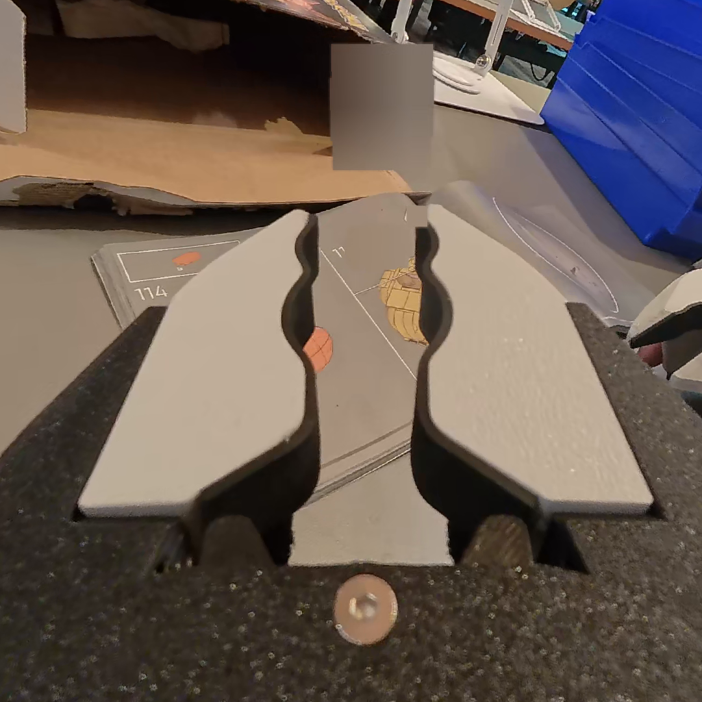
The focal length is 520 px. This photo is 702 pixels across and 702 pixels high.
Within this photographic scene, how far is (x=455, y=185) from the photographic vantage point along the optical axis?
0.312 metres

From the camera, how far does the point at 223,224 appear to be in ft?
0.846

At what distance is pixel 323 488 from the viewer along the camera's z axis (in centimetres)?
18.8

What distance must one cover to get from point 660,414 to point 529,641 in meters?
0.039

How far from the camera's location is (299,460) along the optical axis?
7.6cm

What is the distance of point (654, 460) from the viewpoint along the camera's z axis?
70mm

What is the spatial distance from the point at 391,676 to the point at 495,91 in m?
0.678

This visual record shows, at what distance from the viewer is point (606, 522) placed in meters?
0.065

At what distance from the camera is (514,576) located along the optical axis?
0.186ft

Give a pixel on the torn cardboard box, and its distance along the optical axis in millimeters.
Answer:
(125, 143), 265 millimeters

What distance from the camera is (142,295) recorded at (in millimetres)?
209

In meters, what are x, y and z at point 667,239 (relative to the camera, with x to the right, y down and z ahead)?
(0.278, -0.101, 0.438)

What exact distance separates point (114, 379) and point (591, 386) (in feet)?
0.236

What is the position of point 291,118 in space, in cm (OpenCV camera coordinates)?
(-4.3, -16.9, 35.2)
